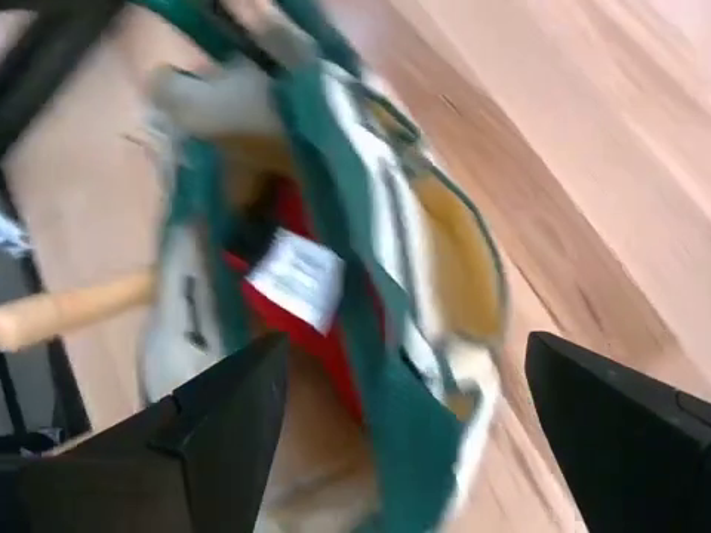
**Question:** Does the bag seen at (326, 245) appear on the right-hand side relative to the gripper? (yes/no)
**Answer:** No.

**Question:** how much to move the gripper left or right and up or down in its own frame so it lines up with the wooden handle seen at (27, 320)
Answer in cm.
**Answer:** You'd move 13 centimeters to the left and 2 centimeters down.

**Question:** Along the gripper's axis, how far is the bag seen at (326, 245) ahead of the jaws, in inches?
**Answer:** Still 2 inches.

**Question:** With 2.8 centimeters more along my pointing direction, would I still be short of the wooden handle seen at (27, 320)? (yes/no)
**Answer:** Yes.

